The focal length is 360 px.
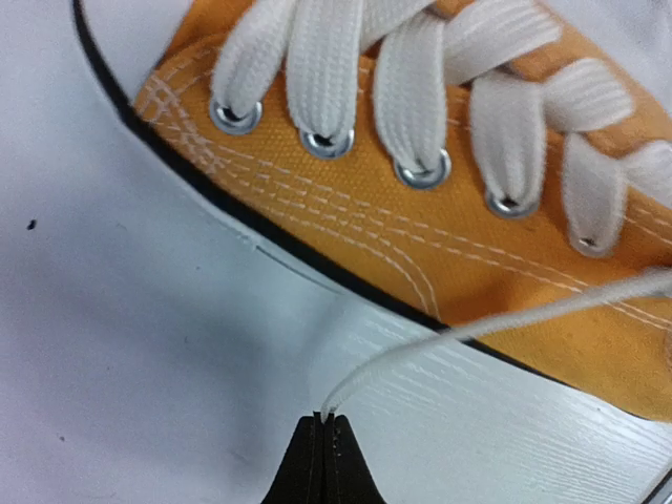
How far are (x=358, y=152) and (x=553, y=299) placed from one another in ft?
0.158

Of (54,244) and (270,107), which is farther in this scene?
(54,244)

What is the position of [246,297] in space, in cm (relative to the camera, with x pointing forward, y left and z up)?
(10.4, 2.4, -1.6)

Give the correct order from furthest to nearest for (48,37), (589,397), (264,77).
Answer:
(589,397) → (48,37) → (264,77)

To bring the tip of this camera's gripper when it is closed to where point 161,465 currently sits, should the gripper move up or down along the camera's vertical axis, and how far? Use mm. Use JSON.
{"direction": "down", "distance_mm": 38}

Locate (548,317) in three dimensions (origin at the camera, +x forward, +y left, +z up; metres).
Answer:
(0.064, -0.046, -0.015)

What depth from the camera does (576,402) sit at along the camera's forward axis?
0.114 meters

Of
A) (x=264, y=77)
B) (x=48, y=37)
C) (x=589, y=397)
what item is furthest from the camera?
(x=589, y=397)

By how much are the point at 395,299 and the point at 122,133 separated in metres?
0.094

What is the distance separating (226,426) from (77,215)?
89mm

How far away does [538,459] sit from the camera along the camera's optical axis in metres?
0.118

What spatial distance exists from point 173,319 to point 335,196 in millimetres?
73

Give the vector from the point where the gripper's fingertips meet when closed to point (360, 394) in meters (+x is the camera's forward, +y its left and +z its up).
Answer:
(0.017, -0.011, 0.003)

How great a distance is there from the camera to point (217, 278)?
4.07 inches

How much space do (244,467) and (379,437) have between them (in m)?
0.053

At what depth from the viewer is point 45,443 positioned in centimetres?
11.7

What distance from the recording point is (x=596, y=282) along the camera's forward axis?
0.055m

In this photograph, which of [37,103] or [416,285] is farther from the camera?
[37,103]

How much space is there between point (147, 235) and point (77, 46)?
0.243 ft

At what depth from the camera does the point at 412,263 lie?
6.7 centimetres

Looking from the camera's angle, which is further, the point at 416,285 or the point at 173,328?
the point at 173,328

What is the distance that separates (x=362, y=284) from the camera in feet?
0.244

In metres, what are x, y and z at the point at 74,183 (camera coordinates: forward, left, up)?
(0.098, 0.085, 0.021)

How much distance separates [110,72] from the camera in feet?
0.192

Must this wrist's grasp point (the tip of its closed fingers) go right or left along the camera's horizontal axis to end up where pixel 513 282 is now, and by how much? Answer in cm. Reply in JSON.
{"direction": "right", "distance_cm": 3.6}

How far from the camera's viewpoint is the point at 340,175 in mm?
62

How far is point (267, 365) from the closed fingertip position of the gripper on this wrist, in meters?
0.028
